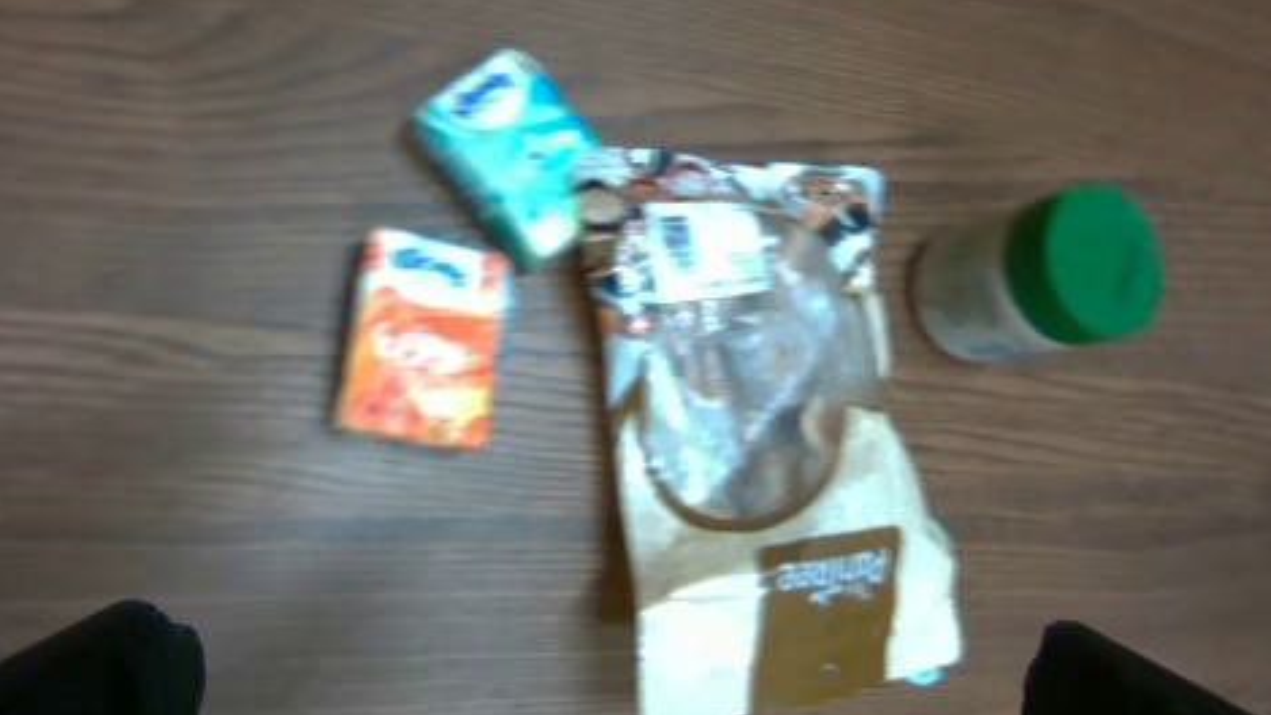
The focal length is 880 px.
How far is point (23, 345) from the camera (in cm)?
29.4
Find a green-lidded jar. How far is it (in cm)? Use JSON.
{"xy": [1042, 280], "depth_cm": 35.7}
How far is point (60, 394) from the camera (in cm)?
29.6
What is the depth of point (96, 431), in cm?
29.8
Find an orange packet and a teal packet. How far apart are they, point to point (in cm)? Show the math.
Orange packet: at (421, 337), depth ≈ 31.2 cm
Teal packet: at (508, 150), depth ≈ 33.6 cm
Difference in the image plane ≈ 7.7 cm
Depth difference = 33.6 − 31.2 = 2.4 cm
Total distance = √(difference in the image plane² + depth difference²) = √(7.7² + 2.4²) = 8.1 cm
